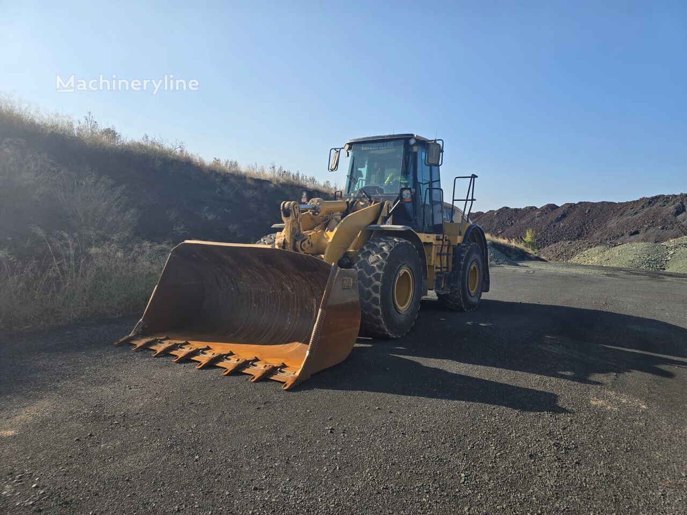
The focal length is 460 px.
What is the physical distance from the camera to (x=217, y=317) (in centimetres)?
584

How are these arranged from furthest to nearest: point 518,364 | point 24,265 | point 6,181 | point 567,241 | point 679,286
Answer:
point 567,241, point 679,286, point 6,181, point 24,265, point 518,364

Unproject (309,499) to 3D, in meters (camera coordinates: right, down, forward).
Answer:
(-0.18, 1.30, 2.45)

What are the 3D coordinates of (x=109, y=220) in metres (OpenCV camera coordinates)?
(-5.10, -0.80, 9.96)

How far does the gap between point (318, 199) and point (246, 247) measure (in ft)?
4.98

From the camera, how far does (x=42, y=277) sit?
284 inches

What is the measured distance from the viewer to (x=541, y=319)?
7660 mm

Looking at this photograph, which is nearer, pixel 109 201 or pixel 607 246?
pixel 109 201

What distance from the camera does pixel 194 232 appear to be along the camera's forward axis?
12352 millimetres

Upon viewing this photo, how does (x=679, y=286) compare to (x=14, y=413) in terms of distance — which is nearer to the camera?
(x=14, y=413)

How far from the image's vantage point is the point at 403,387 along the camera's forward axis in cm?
412

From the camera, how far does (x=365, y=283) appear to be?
5430 mm

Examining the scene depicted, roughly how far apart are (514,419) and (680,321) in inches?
245

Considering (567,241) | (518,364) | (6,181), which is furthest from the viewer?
(567,241)

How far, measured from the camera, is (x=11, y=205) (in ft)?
28.7

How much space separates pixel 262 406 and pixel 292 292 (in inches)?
77.8

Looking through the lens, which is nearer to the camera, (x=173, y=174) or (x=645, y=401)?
(x=645, y=401)

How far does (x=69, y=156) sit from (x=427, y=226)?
9.68m

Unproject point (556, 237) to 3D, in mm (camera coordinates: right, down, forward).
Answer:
(20781, -1913, 44719)

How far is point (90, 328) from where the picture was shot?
5.92 metres

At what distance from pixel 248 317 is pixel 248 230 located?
8769 millimetres

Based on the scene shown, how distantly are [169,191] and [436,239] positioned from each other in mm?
9347

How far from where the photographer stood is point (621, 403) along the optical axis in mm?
3926
